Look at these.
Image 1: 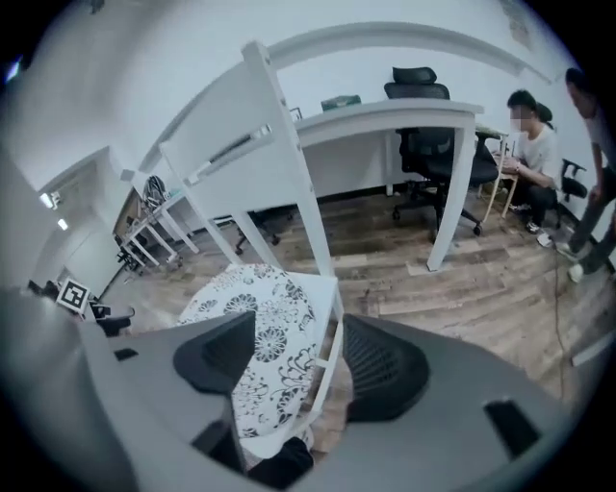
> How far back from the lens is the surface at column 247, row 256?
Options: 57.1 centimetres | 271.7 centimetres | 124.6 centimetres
124.6 centimetres
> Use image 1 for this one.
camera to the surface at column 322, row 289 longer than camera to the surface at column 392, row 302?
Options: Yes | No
No
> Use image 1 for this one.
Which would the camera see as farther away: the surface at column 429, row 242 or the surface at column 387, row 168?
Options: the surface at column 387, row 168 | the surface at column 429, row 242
the surface at column 387, row 168
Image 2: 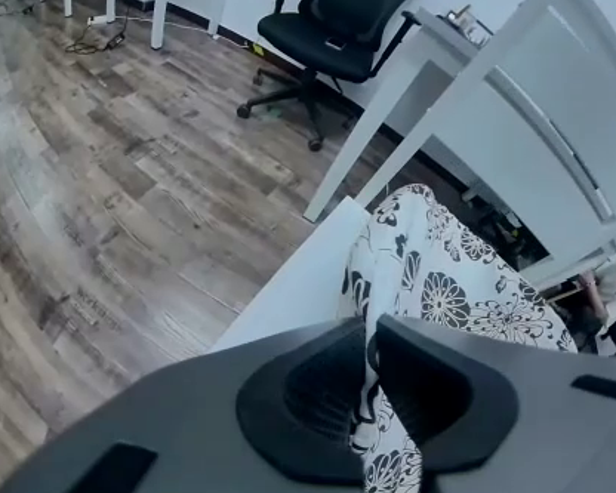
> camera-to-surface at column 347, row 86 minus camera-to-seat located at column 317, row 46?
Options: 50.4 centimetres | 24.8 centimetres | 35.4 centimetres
50.4 centimetres
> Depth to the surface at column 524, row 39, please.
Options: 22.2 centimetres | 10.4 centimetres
10.4 centimetres
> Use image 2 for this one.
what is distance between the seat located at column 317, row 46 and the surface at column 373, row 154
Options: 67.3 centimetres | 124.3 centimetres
67.3 centimetres
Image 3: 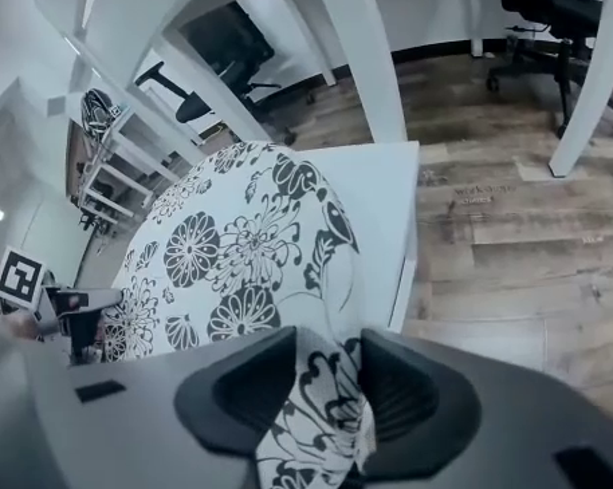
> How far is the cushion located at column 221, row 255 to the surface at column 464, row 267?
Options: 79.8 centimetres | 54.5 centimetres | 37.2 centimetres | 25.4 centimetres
54.5 centimetres
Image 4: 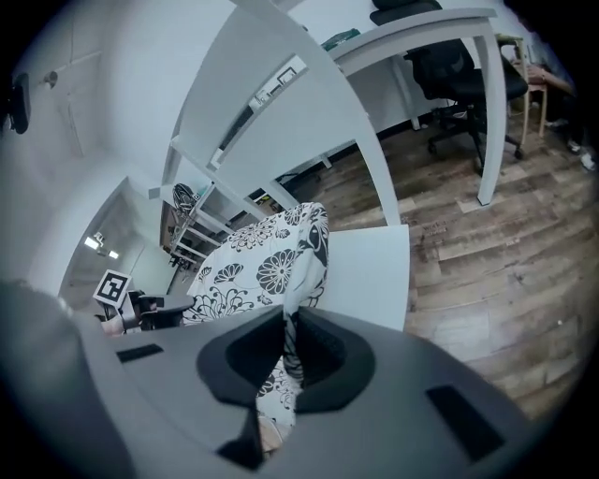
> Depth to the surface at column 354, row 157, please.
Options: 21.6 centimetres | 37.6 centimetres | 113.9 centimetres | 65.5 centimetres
113.9 centimetres
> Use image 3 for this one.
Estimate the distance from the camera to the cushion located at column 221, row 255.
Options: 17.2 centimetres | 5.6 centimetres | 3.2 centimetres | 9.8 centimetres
17.2 centimetres
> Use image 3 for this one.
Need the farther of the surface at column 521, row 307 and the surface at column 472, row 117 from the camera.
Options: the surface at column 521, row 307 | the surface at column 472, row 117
the surface at column 472, row 117
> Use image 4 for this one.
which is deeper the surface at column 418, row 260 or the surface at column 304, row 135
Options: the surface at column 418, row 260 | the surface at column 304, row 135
the surface at column 418, row 260
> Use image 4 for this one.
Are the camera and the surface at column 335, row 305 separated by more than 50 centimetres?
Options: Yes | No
No
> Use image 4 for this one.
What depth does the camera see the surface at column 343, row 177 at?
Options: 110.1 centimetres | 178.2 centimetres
110.1 centimetres
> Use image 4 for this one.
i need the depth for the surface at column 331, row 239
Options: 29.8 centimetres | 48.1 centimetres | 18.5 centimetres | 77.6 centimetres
29.8 centimetres
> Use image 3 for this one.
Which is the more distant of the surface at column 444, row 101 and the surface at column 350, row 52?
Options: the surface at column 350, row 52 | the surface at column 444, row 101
the surface at column 444, row 101
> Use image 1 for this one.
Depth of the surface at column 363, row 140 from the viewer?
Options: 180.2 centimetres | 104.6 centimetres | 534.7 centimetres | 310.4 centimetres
104.6 centimetres
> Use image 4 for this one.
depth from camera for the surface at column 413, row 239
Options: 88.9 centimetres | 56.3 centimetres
56.3 centimetres
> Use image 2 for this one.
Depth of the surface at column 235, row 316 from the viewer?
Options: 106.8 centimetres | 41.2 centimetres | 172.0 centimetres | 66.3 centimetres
66.3 centimetres
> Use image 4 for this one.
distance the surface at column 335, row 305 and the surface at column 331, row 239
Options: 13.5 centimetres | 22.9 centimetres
13.5 centimetres
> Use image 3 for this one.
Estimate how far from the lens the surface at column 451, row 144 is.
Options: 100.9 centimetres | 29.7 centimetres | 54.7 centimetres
54.7 centimetres
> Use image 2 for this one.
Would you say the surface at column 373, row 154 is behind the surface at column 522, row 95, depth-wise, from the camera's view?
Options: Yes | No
Yes
